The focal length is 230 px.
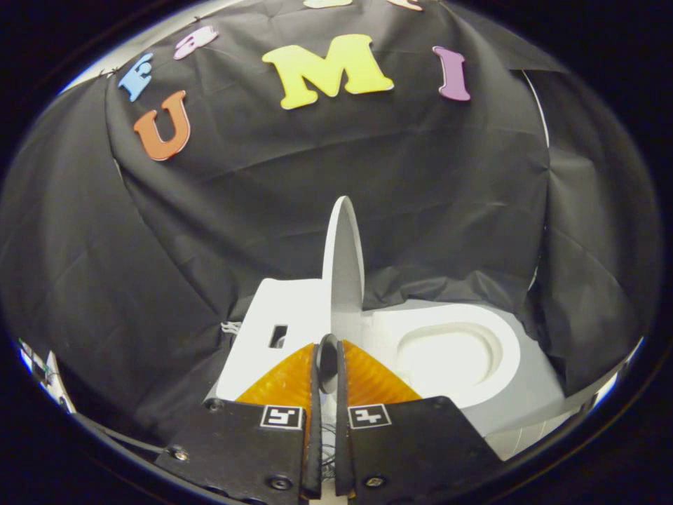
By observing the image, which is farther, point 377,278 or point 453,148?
point 377,278

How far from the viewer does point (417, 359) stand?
1.880 feet

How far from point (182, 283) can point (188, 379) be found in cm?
70.0

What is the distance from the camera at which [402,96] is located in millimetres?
574

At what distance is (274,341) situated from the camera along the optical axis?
0.41 metres

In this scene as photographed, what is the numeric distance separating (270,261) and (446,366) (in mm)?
959

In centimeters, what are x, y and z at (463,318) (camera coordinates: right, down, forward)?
(37.6, 22.1, 56.2)

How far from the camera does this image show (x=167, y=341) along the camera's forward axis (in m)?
0.88

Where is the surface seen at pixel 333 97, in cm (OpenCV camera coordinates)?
(-0.6, -60.3, 59.0)

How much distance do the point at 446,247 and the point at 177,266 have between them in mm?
1405

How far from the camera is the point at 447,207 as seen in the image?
91.7 cm

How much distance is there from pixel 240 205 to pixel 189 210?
0.857 feet

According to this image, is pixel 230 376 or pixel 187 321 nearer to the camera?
pixel 230 376

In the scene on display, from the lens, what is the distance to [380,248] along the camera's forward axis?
3.559 feet

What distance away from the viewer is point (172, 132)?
59.8cm

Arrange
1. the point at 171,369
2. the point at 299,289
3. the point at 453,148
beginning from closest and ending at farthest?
1. the point at 299,289
2. the point at 453,148
3. the point at 171,369

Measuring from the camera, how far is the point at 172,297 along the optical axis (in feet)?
3.08

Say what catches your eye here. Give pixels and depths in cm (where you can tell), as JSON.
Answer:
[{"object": "toilet lid", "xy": [343, 259]}, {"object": "white tank block", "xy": [276, 336], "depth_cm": 41.9}, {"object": "black cloth wall", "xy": [212, 211], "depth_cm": 89.7}, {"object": "small white toilet", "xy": [408, 350], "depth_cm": 60.2}, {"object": "toilet seat", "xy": [458, 350], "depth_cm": 55.3}]
